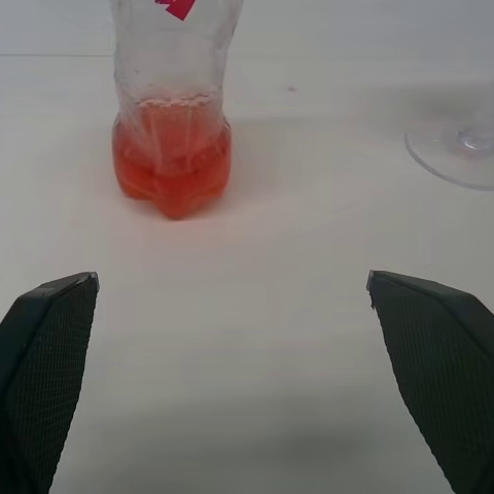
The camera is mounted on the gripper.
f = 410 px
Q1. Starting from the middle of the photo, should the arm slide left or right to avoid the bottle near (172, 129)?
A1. Right.

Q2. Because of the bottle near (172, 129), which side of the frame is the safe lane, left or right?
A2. Right.

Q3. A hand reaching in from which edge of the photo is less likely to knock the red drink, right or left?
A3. Right.

